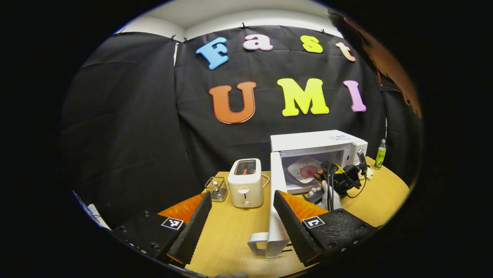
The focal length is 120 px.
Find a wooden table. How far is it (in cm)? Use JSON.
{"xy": [231, 231], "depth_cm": 30.2}
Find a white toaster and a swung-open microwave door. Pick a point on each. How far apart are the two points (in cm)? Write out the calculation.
White toaster: pixel (245, 181), depth ~ 38.8 cm
Swung-open microwave door: pixel (278, 177), depth ~ 24.5 cm
Difference across the image ~ 9.3 cm
Depth difference = 38.8 - 24.5 = 14.3 cm
Distance = sqrt(difference across the image**2 + depth difference**2) = sqrt(9.3**2 + 14.3**2) = 17.1 cm
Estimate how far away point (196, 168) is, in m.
0.825
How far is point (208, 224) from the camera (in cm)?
33.6
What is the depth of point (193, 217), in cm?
8.1
